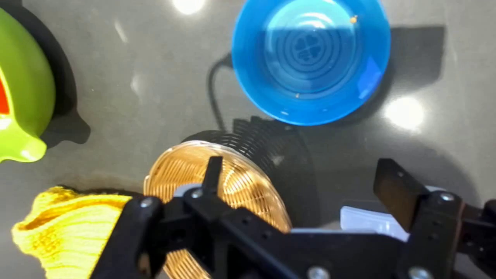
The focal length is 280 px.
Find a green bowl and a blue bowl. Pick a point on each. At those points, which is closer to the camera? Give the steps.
Green bowl: at (27, 85), depth ≈ 30.0 cm
Blue bowl: at (306, 110), depth ≈ 26.3 cm
Compare the depths: 26.3 < 30.0
Closer to the camera: blue bowl
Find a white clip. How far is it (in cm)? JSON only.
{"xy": [367, 221], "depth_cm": 29.7}
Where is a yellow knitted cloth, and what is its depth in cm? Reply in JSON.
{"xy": [73, 229], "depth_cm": 38.5}
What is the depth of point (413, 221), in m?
0.126
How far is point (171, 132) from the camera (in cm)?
34.2
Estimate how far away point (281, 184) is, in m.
0.324
